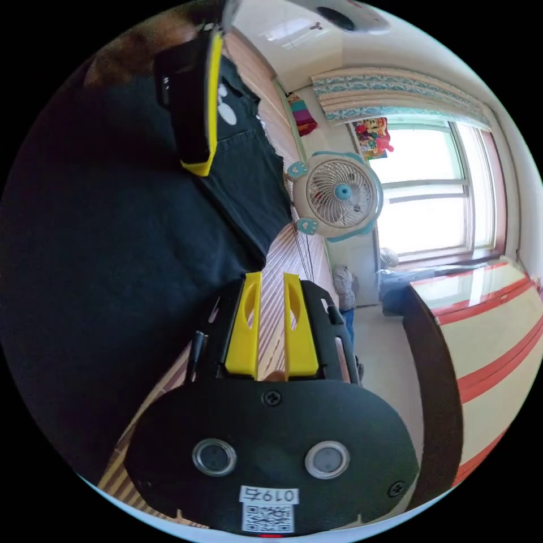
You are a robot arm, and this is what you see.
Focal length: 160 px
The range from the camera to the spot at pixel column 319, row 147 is 161.5 cm.
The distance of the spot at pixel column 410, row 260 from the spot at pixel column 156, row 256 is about 327.2 cm.
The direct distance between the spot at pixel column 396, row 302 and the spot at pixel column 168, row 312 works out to 246.8 cm.
